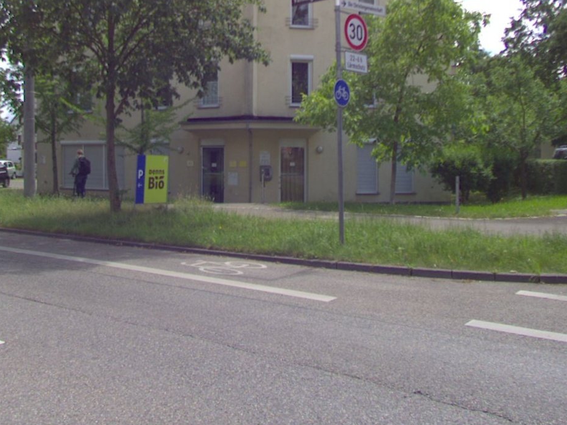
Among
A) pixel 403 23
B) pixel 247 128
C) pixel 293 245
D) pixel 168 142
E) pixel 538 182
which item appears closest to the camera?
pixel 293 245

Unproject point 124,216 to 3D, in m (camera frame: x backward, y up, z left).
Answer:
(-12.74, -0.09, 3.38)

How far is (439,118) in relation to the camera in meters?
17.8

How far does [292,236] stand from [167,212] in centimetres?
392

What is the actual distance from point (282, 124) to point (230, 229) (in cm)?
1024

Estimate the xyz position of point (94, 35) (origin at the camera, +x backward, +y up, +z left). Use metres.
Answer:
(-12.62, 3.71, 4.08)

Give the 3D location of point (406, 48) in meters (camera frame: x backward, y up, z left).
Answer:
(-15.25, 3.93, -2.99)

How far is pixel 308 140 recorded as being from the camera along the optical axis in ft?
76.2

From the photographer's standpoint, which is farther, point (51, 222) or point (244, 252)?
point (51, 222)

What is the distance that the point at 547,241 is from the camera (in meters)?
9.79

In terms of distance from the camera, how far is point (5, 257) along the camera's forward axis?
9700 mm

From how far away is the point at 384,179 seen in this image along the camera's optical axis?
24.3 meters

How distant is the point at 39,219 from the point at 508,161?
53.3ft

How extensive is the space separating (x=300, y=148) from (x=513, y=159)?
7.41m

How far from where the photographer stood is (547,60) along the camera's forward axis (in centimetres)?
4570

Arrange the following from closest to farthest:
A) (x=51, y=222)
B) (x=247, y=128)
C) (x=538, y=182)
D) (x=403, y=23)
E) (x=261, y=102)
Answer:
1. (x=51, y=222)
2. (x=403, y=23)
3. (x=247, y=128)
4. (x=261, y=102)
5. (x=538, y=182)

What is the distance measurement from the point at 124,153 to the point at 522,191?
17.6 meters

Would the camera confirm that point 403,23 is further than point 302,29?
No

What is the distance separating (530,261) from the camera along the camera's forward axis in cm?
873

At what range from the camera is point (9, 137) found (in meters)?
28.9

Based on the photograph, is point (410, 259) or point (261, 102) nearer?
point (410, 259)

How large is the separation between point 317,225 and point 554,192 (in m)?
15.1

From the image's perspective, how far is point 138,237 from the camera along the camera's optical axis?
36.8 feet
